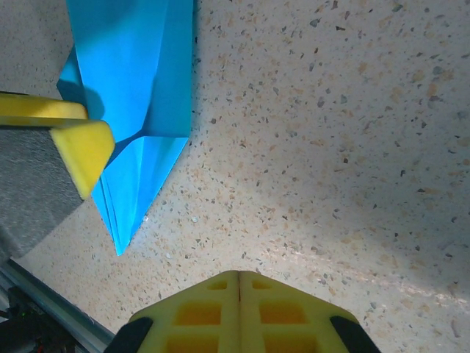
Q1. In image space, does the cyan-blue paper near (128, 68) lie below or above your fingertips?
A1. above

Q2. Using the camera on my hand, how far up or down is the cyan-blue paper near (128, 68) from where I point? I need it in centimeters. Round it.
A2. up: 6

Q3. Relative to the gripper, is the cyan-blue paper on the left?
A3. yes

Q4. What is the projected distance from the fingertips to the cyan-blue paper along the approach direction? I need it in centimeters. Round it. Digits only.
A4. 12

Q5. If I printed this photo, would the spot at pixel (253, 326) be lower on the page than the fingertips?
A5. yes

